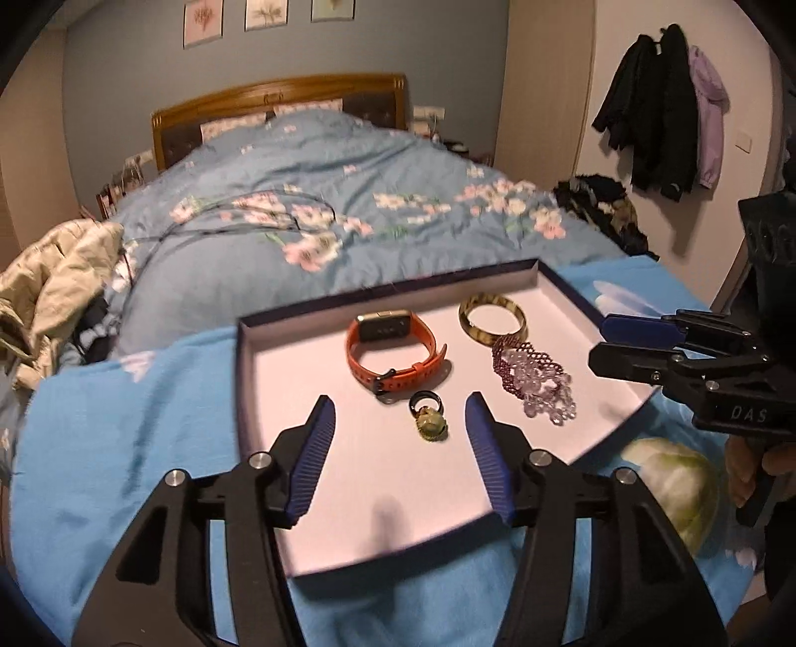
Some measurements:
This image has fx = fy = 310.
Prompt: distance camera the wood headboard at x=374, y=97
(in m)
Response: 1.673 m

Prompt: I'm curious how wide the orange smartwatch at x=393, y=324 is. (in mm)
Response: 68 mm

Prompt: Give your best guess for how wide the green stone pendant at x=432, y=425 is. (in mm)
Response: 19 mm

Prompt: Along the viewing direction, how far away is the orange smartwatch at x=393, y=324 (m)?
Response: 0.233 m

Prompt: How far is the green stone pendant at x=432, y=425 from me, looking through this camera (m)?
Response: 0.178 m

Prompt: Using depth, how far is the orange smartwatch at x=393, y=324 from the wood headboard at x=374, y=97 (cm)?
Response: 210.5 cm

